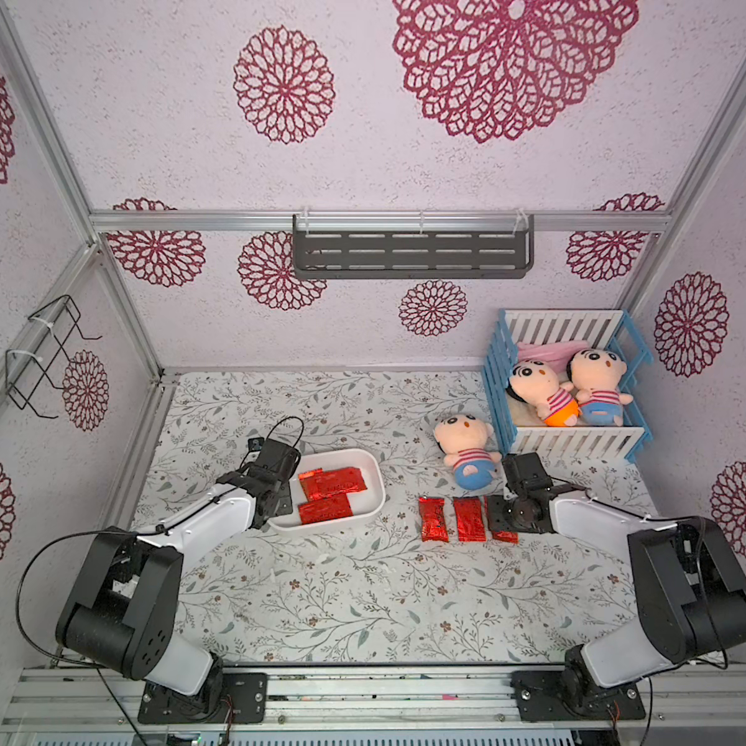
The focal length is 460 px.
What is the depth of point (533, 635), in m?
0.821
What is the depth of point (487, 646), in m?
0.809
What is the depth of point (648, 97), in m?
0.804
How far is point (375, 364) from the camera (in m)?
1.272
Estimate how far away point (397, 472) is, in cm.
103.7
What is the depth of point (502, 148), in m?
0.866
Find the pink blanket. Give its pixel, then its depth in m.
(557, 355), 1.117 m
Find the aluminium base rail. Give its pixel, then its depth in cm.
(50, 699), 76.5 cm
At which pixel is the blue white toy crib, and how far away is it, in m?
(607, 327), 1.104 m
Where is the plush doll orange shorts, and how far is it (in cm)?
(537, 384), 103.0 cm
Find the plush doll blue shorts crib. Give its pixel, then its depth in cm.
(596, 374), 102.0 cm
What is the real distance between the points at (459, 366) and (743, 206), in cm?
64.8
